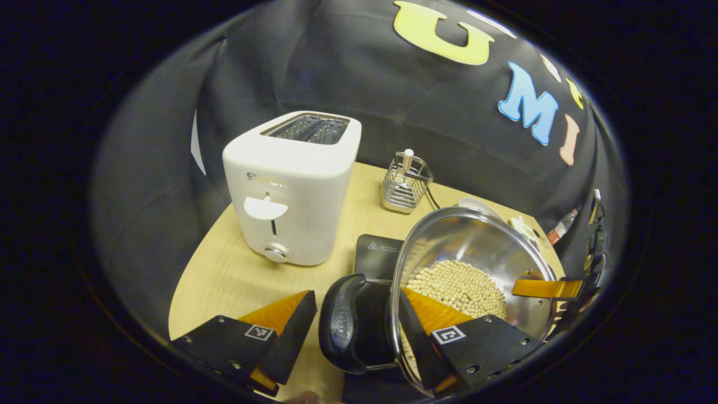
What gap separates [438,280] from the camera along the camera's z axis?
21.4cm

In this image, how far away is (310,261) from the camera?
9.01 inches

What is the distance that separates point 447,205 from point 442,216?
301mm

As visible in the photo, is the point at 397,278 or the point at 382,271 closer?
the point at 397,278

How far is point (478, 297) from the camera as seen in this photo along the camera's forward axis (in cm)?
19.3

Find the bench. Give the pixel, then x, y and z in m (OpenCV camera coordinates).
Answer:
[224, 280], at (-0.193, 0.123, 0.183)

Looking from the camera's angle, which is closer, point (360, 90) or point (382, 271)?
point (382, 271)

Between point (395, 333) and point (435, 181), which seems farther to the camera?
point (435, 181)

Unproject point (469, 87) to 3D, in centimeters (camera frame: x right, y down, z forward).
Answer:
(34.5, -41.5, 35.0)

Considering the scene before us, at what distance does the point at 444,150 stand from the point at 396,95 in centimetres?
25.6

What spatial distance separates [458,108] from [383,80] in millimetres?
247

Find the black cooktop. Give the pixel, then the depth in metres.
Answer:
(377,255), 0.227 metres

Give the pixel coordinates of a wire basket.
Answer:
[406, 185]

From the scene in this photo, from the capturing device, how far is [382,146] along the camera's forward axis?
1.717 ft

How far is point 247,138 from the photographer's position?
154mm

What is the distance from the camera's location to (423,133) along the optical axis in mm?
485

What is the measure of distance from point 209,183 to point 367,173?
2.081ft

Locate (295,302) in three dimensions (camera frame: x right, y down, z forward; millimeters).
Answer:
(-47, 83, 112)

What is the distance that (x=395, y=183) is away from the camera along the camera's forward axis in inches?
14.35

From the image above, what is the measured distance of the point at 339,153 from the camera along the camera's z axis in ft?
0.54
